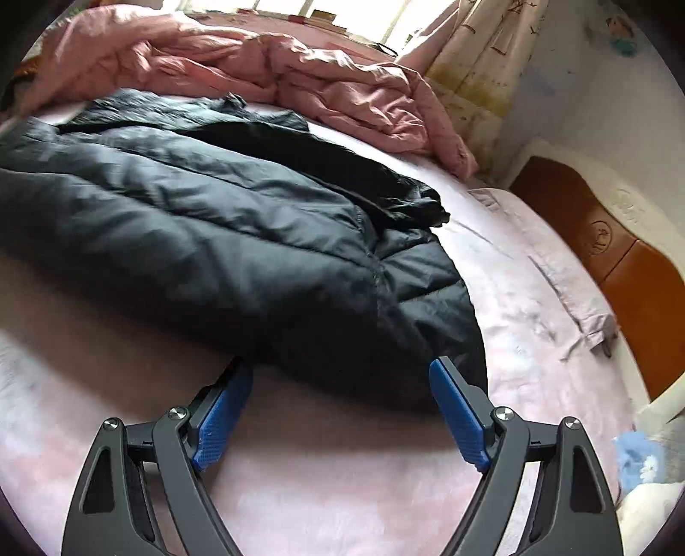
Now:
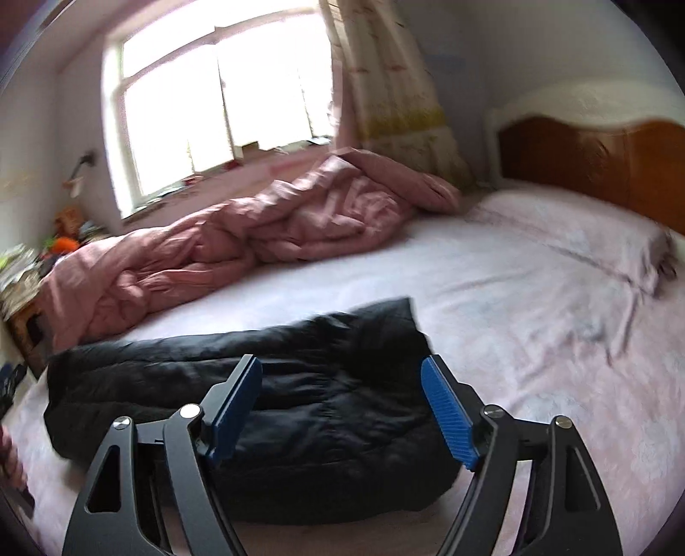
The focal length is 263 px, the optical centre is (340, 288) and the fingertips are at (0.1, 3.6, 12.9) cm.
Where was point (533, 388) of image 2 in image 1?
[508, 325]
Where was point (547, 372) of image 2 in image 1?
[518, 324]
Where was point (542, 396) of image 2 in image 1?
[514, 335]
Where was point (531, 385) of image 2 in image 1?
[507, 322]
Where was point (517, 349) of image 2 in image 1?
[497, 292]
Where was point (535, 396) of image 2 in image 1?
[510, 331]
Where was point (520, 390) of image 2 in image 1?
[499, 319]
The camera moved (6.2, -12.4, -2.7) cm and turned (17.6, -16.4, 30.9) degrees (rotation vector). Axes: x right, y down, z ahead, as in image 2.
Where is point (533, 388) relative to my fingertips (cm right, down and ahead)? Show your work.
Match in image 1: (508, 325)
Lens distortion: too large to triangulate
Depth by eye: about 21.1 cm
Right of the camera: about 20.8 cm
Down from the camera: about 10.9 cm
From the fingertips = (right, down, depth) - fingertips = (20.8, 10.9, 21.1) - (0.1, 3.6, 12.9) = (20.7, 7.3, 8.2) cm
Between the fingers? no
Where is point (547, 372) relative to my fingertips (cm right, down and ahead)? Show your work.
Match in image 1: (518, 324)
Lens distortion: too large to triangulate
Depth by eye: about 22.0 cm
Right of the camera: about 23.8 cm
Down from the camera: about 9.7 cm
From the fingertips = (right, down, depth) - fingertips = (23.8, 9.7, 22.0) - (0.1, 3.6, 12.9) = (23.7, 6.1, 9.1) cm
Between the fingers? no
